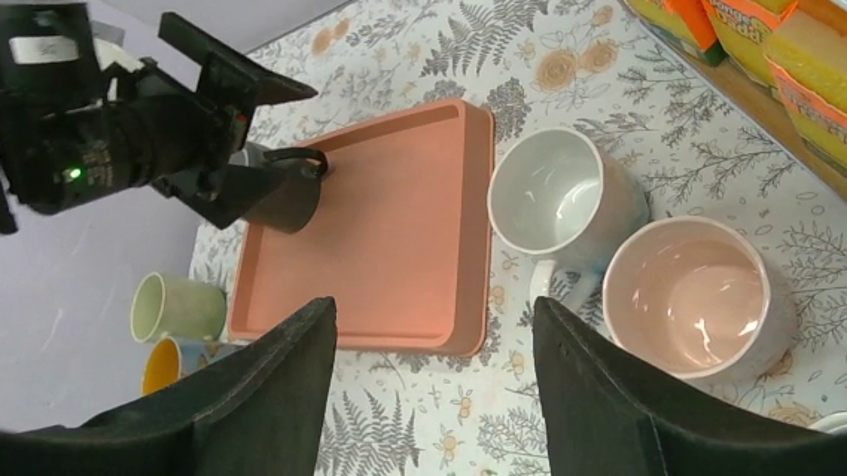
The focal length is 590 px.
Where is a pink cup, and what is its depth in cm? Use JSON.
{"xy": [697, 304], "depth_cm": 38.5}
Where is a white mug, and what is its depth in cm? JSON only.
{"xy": [564, 203], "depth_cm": 46.2}
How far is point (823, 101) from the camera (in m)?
0.25
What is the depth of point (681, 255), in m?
0.36
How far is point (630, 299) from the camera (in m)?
0.35
